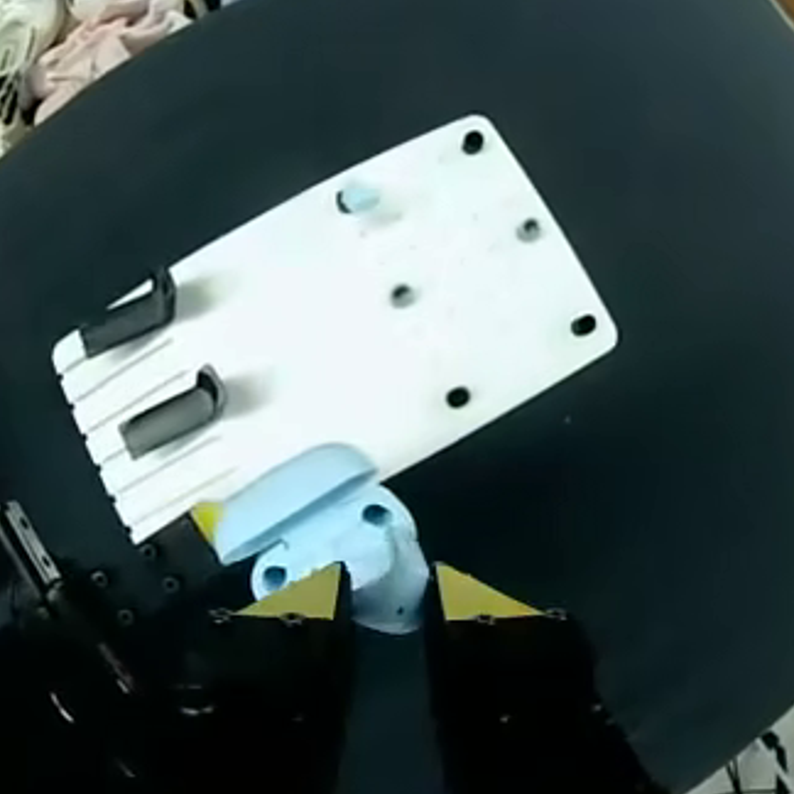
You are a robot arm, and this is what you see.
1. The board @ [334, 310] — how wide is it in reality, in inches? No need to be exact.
Maybe 6in.
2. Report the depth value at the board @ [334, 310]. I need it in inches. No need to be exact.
11in or so.
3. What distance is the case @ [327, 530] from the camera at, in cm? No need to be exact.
The depth is 13cm.
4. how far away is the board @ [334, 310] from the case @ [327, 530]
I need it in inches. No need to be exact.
About 6in apart.
